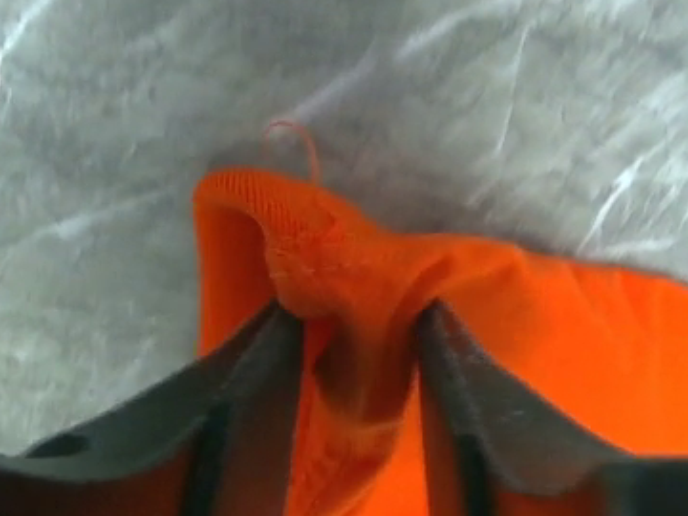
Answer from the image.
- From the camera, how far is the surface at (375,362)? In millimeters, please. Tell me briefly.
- Maybe 152 mm.
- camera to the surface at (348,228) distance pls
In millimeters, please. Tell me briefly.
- Estimated at 146 mm.
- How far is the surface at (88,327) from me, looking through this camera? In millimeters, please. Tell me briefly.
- I'd say 156 mm.
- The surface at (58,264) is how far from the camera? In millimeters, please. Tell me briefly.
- Maybe 147 mm.
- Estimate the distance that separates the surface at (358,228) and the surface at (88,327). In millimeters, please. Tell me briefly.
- Looks like 59 mm.
